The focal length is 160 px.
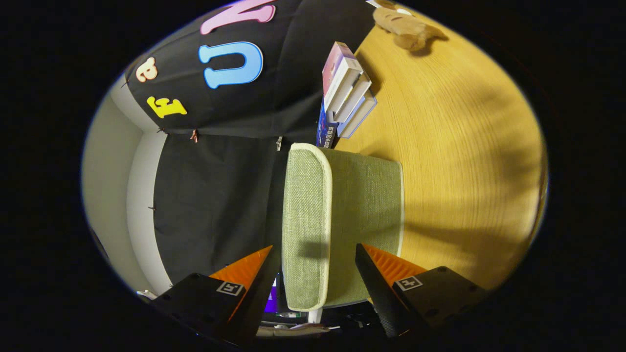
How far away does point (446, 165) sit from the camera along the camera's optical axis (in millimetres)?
153

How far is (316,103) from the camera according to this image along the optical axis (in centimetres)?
78.2

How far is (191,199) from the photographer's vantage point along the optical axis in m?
0.92

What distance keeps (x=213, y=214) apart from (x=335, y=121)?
1.05 m

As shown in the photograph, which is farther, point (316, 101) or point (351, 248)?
point (316, 101)

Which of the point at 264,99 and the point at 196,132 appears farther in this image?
the point at 196,132

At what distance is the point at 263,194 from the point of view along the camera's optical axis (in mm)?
1027

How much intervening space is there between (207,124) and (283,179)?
0.77 m

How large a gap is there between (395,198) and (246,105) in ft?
3.08

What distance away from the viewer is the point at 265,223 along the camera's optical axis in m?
1.00

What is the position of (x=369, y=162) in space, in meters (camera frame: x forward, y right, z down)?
(0.222, 0.075, -0.034)

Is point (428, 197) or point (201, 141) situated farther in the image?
point (201, 141)

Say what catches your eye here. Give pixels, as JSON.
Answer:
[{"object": "wooden table", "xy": [455, 146]}]

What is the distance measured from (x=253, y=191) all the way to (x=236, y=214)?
0.22 meters

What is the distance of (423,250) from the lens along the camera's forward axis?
0.17 meters

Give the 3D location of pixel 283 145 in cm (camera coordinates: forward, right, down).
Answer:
(108.9, -23.6, -30.0)

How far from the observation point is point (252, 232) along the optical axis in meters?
0.97

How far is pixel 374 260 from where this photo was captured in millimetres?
106
